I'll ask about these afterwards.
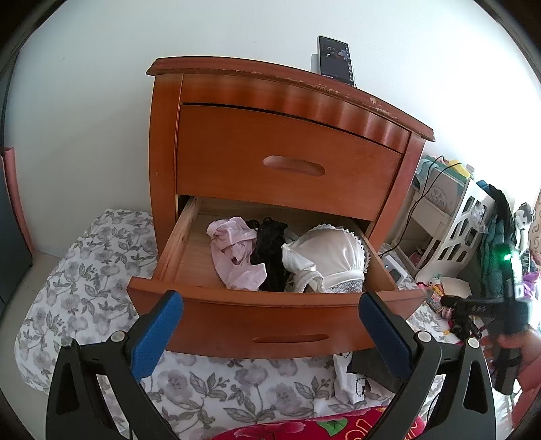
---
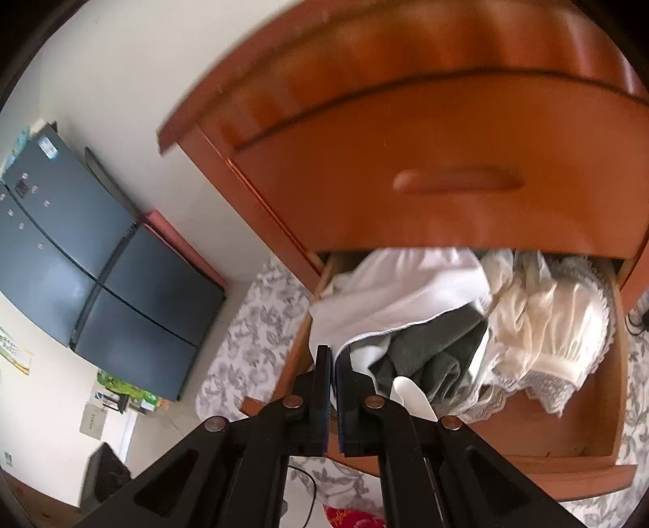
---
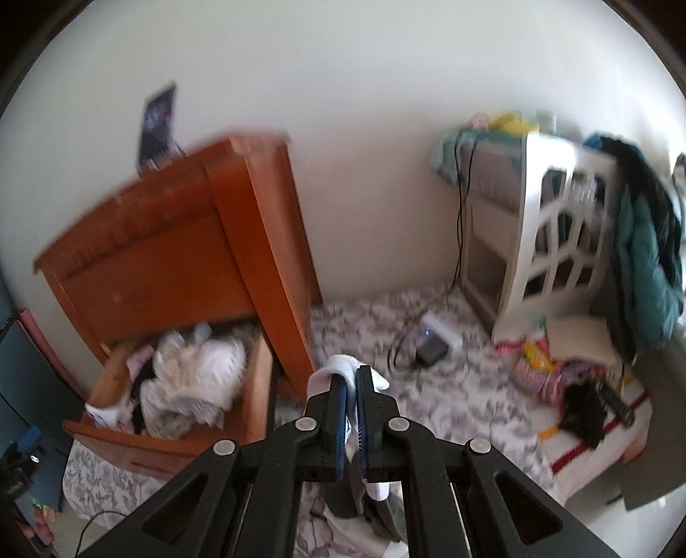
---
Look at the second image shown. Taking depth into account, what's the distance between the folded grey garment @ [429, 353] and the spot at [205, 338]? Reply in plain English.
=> Somewhere around 155.0 cm.
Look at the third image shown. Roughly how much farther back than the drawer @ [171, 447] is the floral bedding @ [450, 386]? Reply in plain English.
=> Looks like 30.7 cm.
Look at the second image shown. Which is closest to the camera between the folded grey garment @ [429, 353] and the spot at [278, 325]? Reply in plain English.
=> The closer one is the folded grey garment @ [429, 353].
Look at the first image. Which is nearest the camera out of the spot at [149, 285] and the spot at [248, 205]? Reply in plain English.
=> It's the spot at [149, 285].
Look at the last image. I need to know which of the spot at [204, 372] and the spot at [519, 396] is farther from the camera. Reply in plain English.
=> the spot at [519, 396]
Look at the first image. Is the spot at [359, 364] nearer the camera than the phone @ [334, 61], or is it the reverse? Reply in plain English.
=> Looks like the phone @ [334, 61].
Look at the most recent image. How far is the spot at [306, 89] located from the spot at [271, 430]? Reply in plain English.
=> Roughly 65.7 cm.
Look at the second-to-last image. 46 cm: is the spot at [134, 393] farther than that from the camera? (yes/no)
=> yes
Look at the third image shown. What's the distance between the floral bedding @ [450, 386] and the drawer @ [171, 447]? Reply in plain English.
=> Approximately 49.7 cm.
